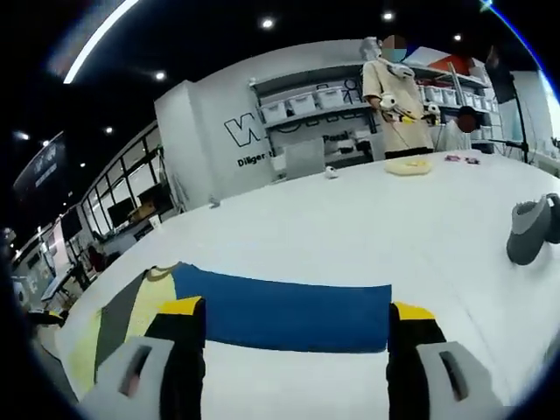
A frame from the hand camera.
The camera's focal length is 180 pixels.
front-most of the spot at (x=336, y=178), the blue sleeve located at (x=284, y=313) = the blue sleeve located at (x=284, y=313)
the spot at (x=178, y=201) or the spot at (x=409, y=188) farther away = the spot at (x=178, y=201)
3D dist the spot at (x=303, y=101) to the blue sleeve located at (x=284, y=313) = 2146 millimeters
3D distance between the spot at (x=178, y=201) and the spot at (x=336, y=178) = 2506 millimeters
sensor-to-spot at (x=346, y=252) distance = 295 millimeters
larger camera distance the spot at (x=291, y=190) or the spot at (x=372, y=195) = the spot at (x=291, y=190)
camera depth of the spot at (x=303, y=101) = 1787 millimeters
distance between the spot at (x=372, y=195) and the spot at (x=291, y=190) = 391 millimeters
